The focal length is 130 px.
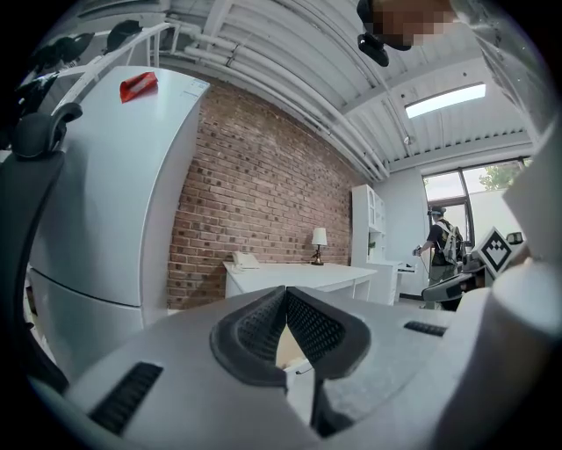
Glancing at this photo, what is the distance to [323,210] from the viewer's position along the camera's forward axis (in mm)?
1574

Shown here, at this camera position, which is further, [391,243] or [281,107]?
[391,243]

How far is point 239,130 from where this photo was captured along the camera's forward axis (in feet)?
3.353

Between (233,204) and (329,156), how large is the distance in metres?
1.565

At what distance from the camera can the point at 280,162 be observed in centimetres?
125.6

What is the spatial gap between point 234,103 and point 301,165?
3.161 feet

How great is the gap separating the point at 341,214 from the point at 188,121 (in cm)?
187.7

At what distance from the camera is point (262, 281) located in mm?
573

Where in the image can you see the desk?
(293, 276)

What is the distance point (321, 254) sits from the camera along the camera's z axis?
1.505m

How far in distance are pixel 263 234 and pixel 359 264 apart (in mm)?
1422

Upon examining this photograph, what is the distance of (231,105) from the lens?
3.206ft

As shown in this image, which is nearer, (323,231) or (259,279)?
(259,279)

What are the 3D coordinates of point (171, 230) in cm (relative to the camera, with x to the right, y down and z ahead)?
(-69.1, 4.3, 68.9)

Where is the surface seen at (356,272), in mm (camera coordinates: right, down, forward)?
(618, 408, 979)

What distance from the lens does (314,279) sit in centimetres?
71.1

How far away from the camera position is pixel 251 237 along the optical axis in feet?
3.436

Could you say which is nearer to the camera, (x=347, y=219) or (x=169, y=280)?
(x=169, y=280)
